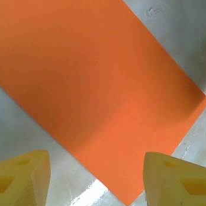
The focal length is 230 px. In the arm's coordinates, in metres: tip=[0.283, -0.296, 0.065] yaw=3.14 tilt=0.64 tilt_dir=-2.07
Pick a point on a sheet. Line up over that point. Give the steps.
Sheet: pixel (64, 57)
Going straight down, the gripper lands at: (69, 141)
Gap right in the image ~ -0.004 m
Gap up in the image ~ 0.051 m
Image right, in the arm's axes = (cos(yaw), sin(yaw)) = (cos(3.14), sin(3.14)) = (-1.000, 0.002)
Image up, in the arm's axes = (-sin(yaw), cos(yaw)) = (-0.002, -1.000)
Move = gap right * image right + gap up * image up = -0.004 * (-1.000, 0.002) + 0.051 * (-0.002, -1.000) = (0.004, -0.051) m
Goal = tip + move = (0.283, -0.296) + (0.004, -0.051) = (0.287, -0.347) m
Length of the move = sqrt(0.004**2 + (-0.051)**2) = 0.051 m
Already lined up (within 0.02 m)? 0.051 >= 0.02, so no
